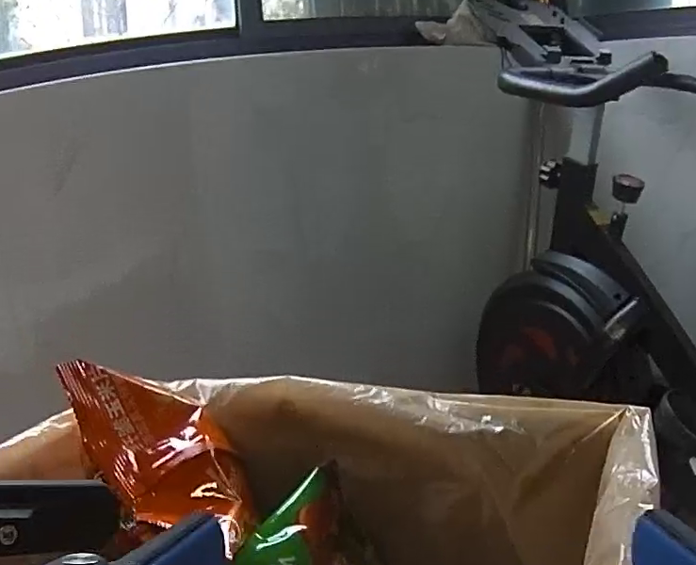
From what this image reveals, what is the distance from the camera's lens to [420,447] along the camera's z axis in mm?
323

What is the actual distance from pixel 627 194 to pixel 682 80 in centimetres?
28.8

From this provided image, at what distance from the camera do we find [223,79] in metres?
1.250

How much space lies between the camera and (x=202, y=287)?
1294 millimetres

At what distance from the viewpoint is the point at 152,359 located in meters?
1.270

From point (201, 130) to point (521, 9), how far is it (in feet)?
2.030

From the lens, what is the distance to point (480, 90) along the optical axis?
58.73 inches

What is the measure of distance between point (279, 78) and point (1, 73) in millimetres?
539

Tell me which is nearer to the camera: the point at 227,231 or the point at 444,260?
the point at 227,231

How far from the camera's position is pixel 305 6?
150.4cm

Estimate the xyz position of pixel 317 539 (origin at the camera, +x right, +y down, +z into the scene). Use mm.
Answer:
(-16, 120, 316)

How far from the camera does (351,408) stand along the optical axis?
344 millimetres

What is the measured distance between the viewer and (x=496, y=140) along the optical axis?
1533mm

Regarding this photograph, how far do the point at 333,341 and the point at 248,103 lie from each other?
1.665ft

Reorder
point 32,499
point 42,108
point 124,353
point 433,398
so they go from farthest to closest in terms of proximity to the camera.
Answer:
point 124,353 → point 42,108 → point 433,398 → point 32,499

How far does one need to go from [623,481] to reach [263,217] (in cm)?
113.4

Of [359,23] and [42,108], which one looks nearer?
[42,108]

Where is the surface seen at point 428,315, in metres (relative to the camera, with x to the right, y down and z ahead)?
(0.174, 0.073, 1.529)

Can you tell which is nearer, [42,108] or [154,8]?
[42,108]

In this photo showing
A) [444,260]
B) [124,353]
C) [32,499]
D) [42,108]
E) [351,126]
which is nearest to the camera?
[32,499]

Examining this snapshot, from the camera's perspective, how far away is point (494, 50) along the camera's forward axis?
1492 millimetres

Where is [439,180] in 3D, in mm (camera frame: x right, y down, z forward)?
(192, -219, 1486)

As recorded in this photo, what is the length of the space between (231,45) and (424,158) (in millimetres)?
467
